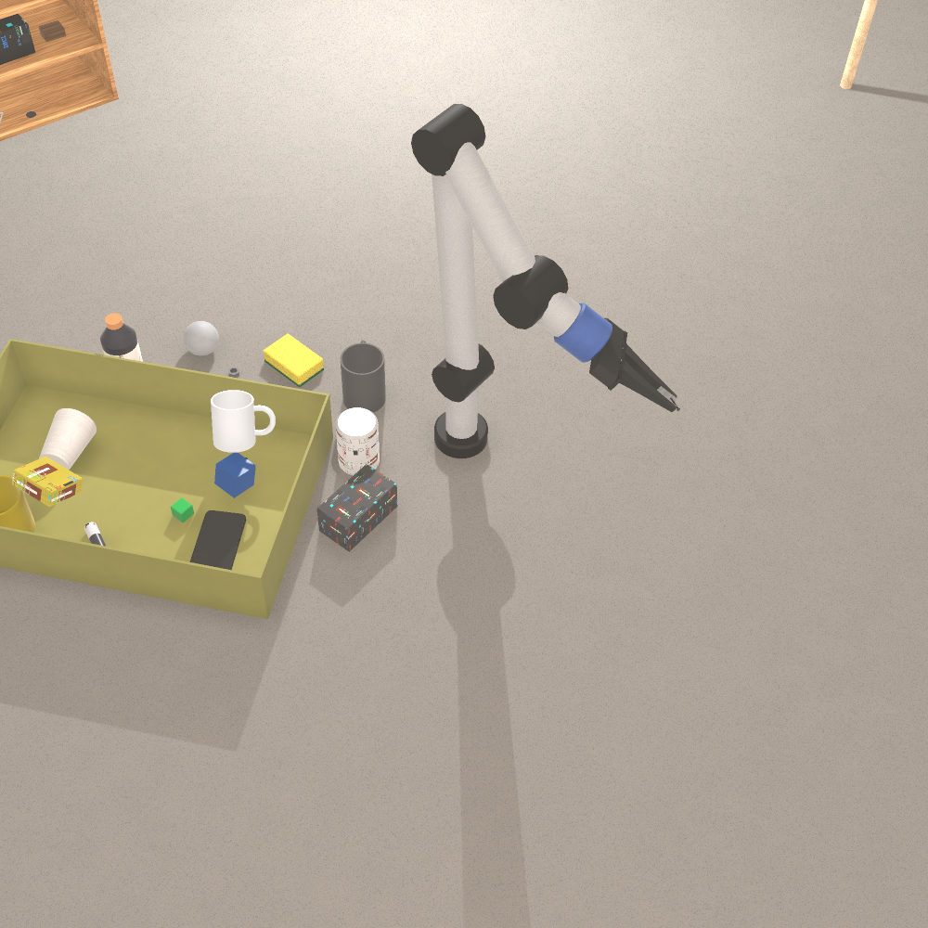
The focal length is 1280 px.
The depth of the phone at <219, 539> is 7.2 feet.
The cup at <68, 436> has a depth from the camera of 7.4 feet.
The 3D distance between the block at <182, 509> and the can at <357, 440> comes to 1.1 feet.
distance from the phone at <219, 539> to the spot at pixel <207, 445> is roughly 0.7 feet
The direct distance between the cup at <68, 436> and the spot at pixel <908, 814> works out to 5.0 feet.
